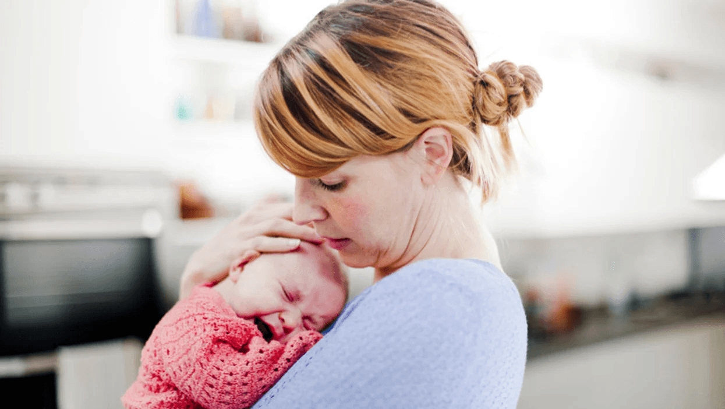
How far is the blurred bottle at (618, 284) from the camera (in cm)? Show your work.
Edges: (617, 254), (619, 315)
True size ~ 38.5 cm
Size in the image = sqrt((619 - 617)**2 + (315 - 254)**2) = 61 px
Focal length ~ 550 px
Distance = focal length * true size / size in the image = 550 * 38.5 / 61 = 347.1 cm
